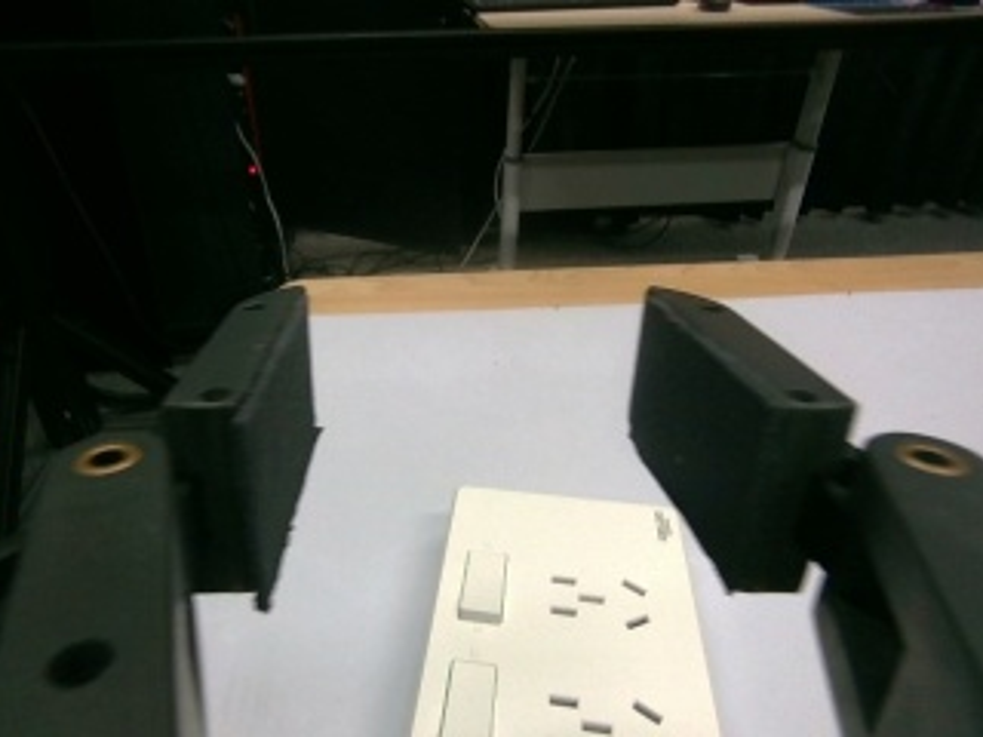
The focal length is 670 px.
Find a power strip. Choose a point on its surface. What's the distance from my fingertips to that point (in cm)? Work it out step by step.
Where the fingertips would meet: at (487, 406), depth: about 11.2 cm
Power strip: at (563, 646), depth: about 20.1 cm
Forward = object depth - fingertip depth = 20.1 - 11.2 = 8.9 cm
Right of the fingertips: about 3.2 cm
Down from the fingertips: about 7.8 cm
Straight-line distance = sqrt(forward^2 + right^2 + down^2) = sqrt(8.9^2 + 3.2^2 + 7.8^2) = 12.3 cm
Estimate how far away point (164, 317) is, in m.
1.443
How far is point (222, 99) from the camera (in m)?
1.260
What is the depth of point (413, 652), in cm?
22.6
